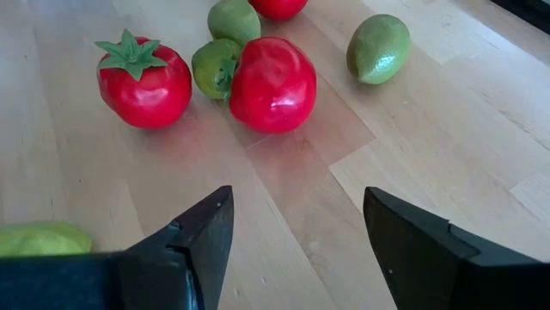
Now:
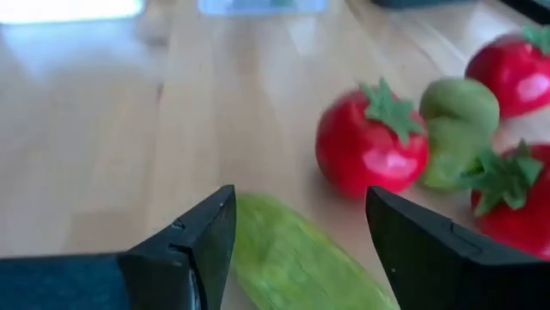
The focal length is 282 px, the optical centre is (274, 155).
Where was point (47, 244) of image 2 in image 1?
out of view
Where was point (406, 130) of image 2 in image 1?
[142, 69]
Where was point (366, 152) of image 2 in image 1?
[121, 95]
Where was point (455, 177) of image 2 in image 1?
[215, 88]
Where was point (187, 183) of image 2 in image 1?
[31, 163]
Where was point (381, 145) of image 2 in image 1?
[127, 87]
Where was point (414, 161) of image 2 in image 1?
[162, 89]
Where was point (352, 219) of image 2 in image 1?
[159, 144]
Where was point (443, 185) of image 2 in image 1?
[213, 96]
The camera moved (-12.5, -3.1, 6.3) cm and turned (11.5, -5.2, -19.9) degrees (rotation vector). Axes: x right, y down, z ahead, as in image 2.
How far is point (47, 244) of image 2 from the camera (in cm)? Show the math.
In image 1: out of view, so can't triangulate
Depth ≈ 16.5 cm
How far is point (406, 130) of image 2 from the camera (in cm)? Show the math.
In image 1: (142, 69)
Lens distortion: small
Corrected for the turn = (142, 69) rotated by (-11.5, 5.2, 19.9) degrees = (202, 97)
Shift in x = 202 - 406 = -204 px
Pixels from centre = 202 - 274 = -72 px
Depth = (focal length × move right - pixels from centre × move ahead) / shift = (282 × (-12.5) - (-72) × 6.3) / (-204) = (-3525 - (-453.6)) / (-204) = -3071.4 / (-204) = 15.1 cm
